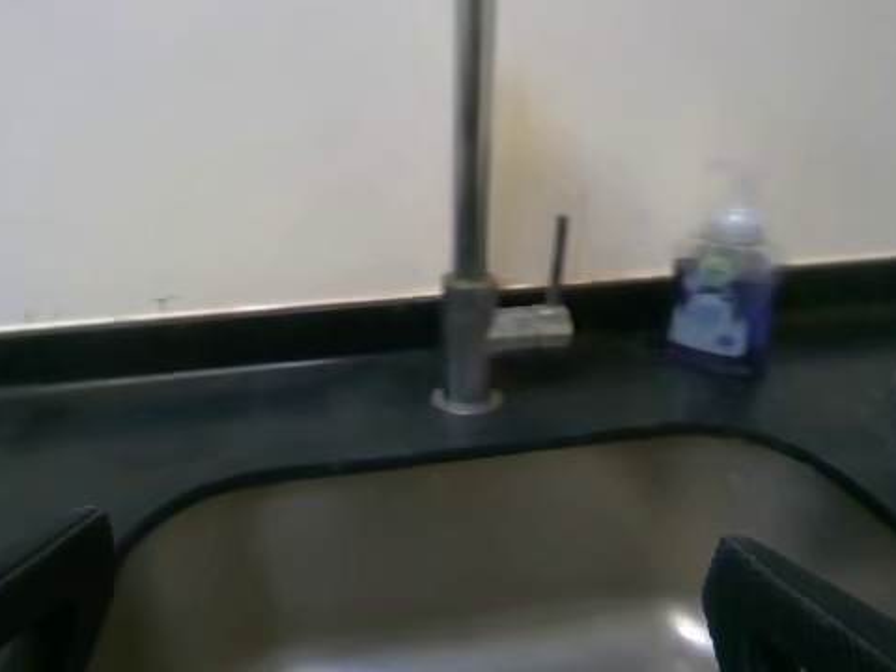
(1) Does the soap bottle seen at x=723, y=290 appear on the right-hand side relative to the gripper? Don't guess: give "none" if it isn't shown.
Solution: Yes.
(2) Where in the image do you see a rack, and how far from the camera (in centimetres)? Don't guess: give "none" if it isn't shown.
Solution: none
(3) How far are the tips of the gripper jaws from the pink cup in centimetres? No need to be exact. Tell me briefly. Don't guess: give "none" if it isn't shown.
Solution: none
